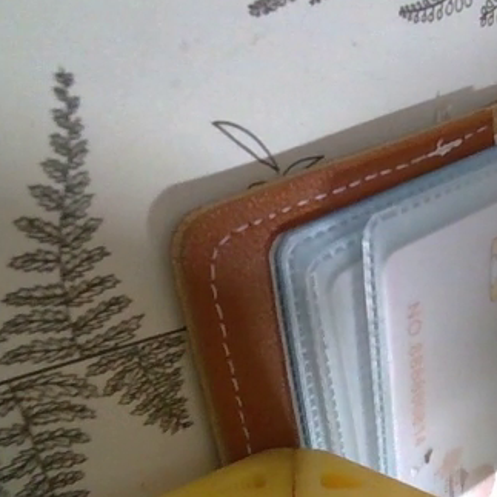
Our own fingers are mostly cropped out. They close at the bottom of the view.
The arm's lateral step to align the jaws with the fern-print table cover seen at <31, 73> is 2.7 centimetres left.
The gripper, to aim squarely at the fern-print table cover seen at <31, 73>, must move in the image up.
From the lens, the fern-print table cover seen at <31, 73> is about 6.1 centimetres away.
